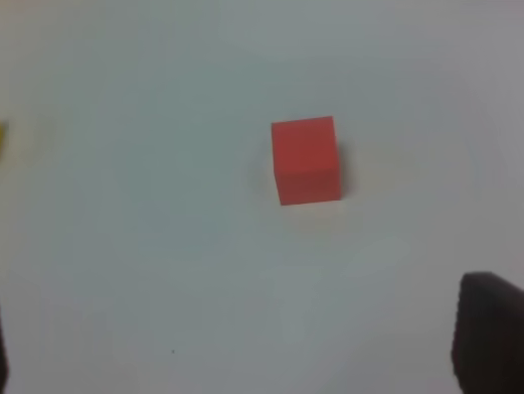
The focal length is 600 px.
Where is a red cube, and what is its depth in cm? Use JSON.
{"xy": [305, 159], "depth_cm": 33.9}
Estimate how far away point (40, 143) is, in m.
0.425
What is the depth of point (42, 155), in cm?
41.8
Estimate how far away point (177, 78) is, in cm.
44.7
